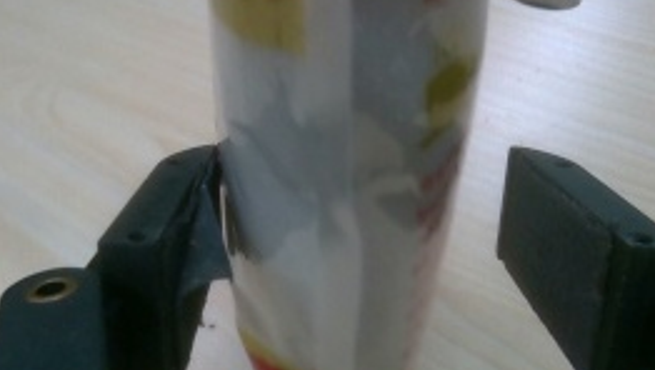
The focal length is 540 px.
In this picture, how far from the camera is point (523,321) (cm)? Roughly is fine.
I'd estimate 19 cm.
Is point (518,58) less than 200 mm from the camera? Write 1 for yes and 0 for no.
0
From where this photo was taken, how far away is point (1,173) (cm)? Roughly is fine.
Approximately 23 cm.
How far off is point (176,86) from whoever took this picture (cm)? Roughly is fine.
I'd estimate 27 cm.
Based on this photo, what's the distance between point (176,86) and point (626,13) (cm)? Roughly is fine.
approx 28 cm
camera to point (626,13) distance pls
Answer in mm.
It's roughly 339 mm from the lens.
